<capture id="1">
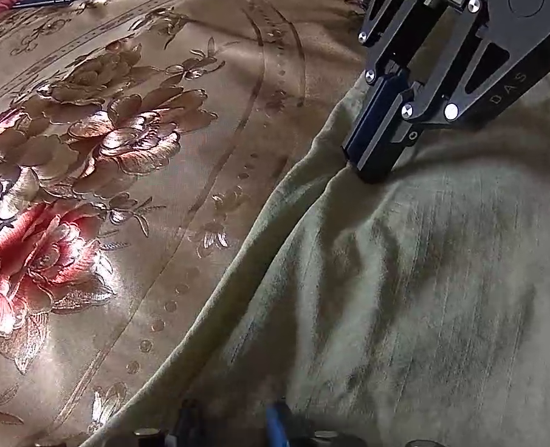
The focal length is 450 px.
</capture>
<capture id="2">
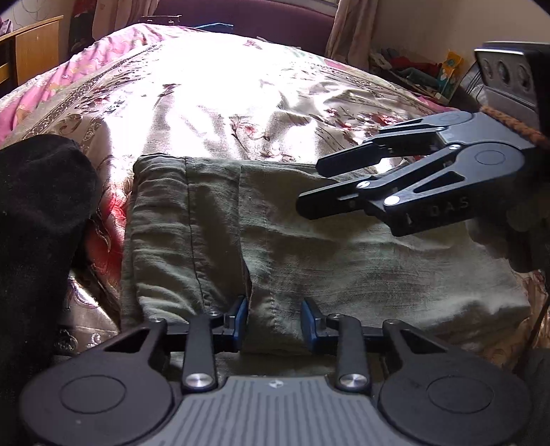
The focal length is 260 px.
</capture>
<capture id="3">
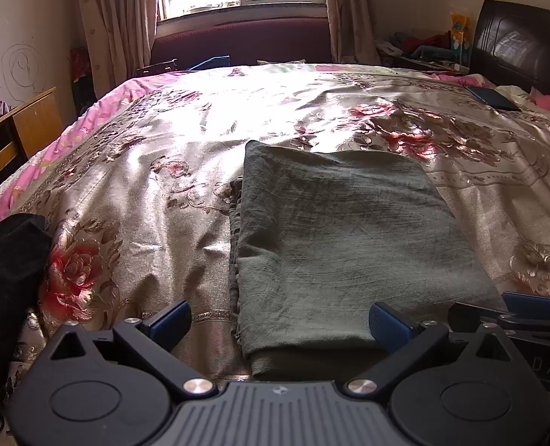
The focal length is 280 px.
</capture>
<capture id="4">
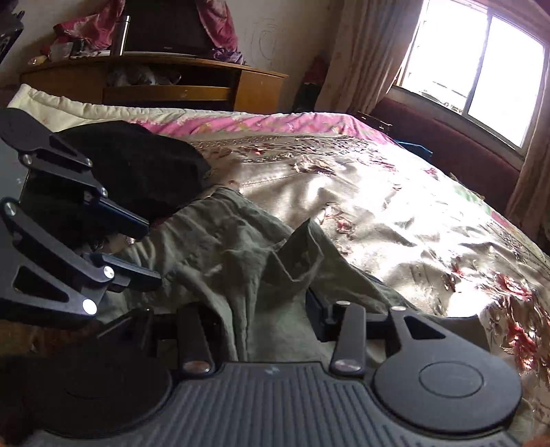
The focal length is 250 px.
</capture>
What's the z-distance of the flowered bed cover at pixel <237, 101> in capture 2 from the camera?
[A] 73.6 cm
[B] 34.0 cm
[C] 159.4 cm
B
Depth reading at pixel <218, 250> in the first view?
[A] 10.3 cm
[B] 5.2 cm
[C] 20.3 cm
C
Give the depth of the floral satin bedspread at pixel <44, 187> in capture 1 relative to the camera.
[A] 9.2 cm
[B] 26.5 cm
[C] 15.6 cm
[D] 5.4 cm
B
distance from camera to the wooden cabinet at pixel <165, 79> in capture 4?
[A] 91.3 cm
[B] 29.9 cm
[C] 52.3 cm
A
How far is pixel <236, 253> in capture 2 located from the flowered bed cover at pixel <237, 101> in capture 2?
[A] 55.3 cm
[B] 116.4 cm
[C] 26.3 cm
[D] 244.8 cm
C
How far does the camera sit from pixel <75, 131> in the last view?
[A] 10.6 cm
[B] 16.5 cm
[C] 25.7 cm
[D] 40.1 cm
C
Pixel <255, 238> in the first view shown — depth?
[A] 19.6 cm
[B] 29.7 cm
A
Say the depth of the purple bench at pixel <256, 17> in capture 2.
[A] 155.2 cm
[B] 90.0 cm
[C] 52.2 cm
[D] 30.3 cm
A
